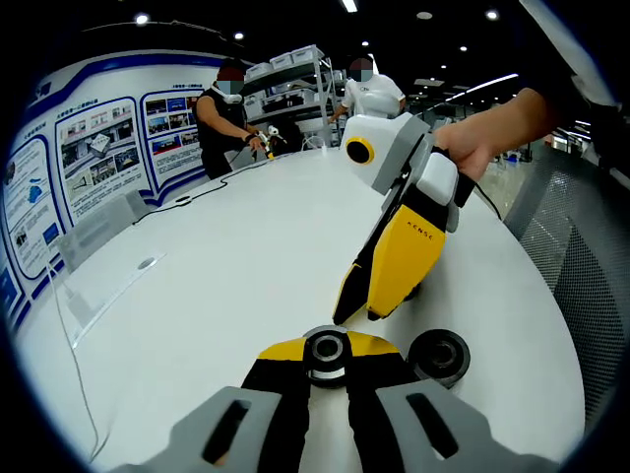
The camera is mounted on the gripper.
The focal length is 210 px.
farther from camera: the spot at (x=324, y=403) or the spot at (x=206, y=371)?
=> spot at (x=206, y=371)
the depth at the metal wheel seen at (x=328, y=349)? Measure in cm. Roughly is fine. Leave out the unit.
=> 12
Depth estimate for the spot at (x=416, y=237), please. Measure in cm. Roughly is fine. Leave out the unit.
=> 9
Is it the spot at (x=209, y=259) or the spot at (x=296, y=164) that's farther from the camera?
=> spot at (x=296, y=164)
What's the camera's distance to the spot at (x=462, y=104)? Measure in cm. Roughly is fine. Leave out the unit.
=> 452
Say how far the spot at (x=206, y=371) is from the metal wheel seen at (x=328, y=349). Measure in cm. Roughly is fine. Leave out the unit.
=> 10
